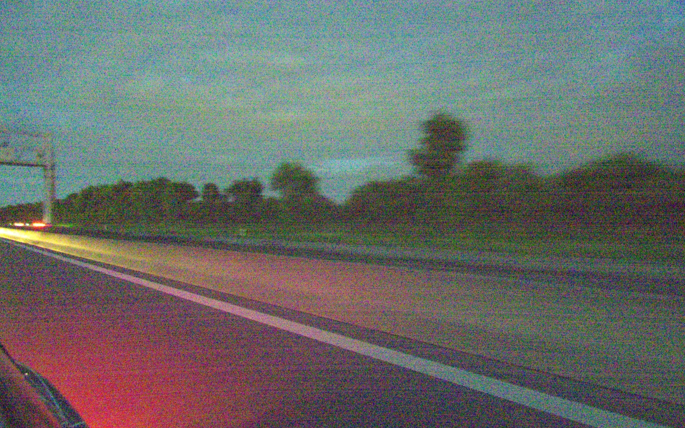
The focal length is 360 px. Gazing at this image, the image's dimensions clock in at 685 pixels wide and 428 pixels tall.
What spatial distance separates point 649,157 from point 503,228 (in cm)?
917

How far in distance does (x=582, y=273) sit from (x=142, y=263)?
404 inches

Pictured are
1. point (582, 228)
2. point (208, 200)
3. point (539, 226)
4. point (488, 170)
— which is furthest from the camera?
point (208, 200)

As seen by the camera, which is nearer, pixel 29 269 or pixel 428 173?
pixel 29 269

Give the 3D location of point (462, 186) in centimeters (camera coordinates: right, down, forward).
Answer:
(929, -207, 2821)

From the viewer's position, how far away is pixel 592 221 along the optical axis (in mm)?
23328

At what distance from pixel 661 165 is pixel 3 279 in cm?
3084

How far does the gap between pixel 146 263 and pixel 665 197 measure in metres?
25.6

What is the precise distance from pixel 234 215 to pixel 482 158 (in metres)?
32.9

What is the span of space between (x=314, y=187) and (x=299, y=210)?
3.69m

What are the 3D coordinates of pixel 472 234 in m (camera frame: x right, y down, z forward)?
(9.75, 1.51, 27.45)

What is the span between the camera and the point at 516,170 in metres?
26.2

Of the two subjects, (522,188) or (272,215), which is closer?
(522,188)

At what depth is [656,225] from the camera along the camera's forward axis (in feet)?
70.6

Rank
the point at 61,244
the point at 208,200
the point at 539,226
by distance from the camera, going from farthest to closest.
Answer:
the point at 208,200, the point at 539,226, the point at 61,244

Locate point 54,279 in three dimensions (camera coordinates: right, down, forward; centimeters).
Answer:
(-709, 156, 876)

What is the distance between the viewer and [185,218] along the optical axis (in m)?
61.1

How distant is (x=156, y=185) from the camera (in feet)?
226

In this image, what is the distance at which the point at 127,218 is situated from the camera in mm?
78335

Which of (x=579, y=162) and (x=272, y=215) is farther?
(x=272, y=215)

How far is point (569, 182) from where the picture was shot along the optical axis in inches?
948

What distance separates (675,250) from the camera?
1801 cm

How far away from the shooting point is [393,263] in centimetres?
734
